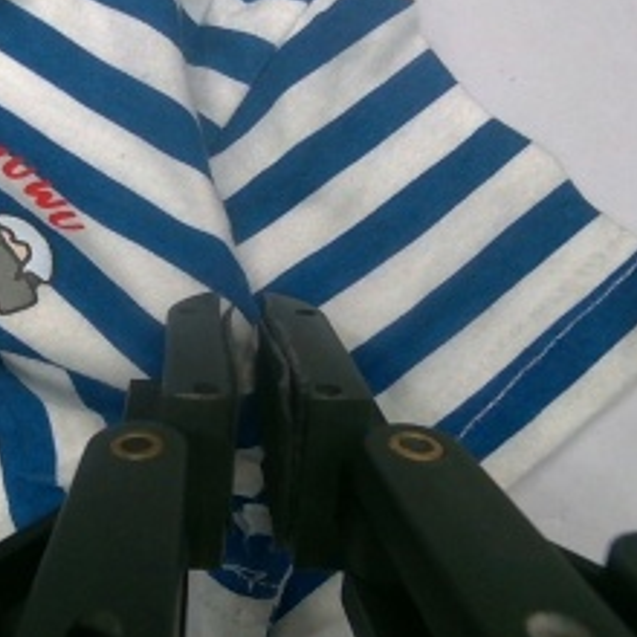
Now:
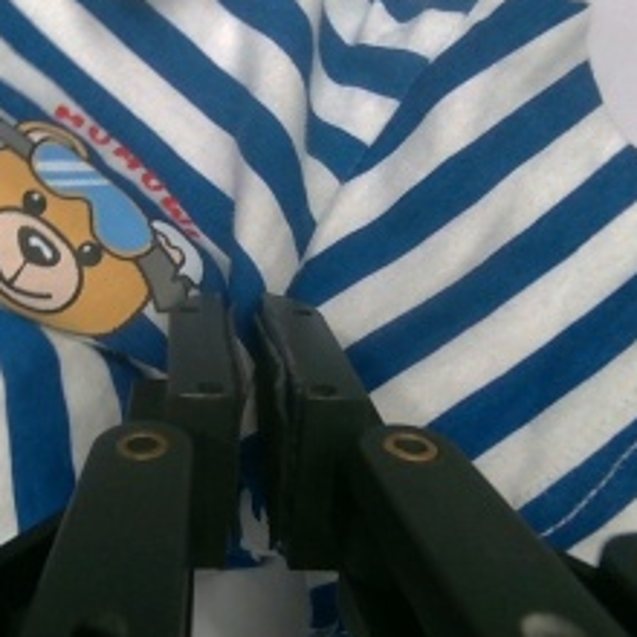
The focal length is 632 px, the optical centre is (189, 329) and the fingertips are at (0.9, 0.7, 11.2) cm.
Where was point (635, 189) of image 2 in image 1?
[497, 159]
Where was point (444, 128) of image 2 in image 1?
[292, 116]
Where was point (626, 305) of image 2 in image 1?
[484, 271]
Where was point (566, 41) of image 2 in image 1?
[400, 35]
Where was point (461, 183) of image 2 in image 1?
[309, 168]
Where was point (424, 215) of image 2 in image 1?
[273, 198]
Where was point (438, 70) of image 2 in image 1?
[284, 59]
